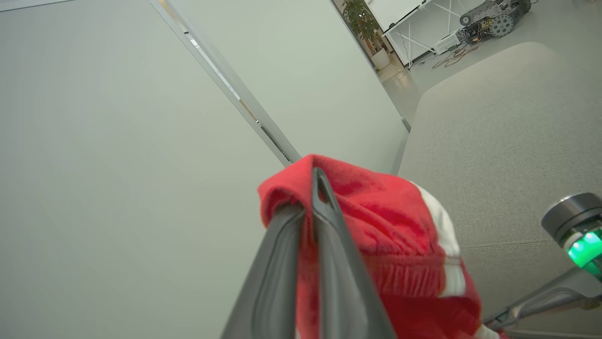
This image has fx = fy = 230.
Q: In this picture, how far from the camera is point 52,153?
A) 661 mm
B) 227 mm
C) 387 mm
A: C
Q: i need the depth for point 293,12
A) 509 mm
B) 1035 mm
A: B
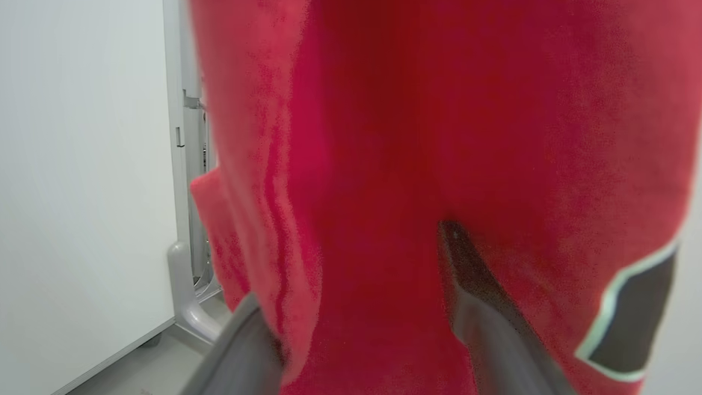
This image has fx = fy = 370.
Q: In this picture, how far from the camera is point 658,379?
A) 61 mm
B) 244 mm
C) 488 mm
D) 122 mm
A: C
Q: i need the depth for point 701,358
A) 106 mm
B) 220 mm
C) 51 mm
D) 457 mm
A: D
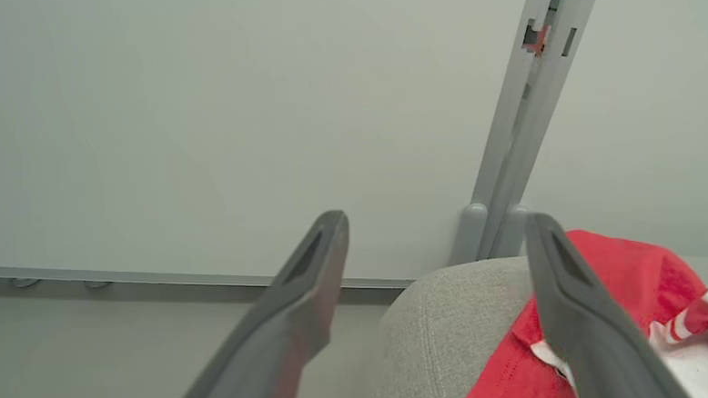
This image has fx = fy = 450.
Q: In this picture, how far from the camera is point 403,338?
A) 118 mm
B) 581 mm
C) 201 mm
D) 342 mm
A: D
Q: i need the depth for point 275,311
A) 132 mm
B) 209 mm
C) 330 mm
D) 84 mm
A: D
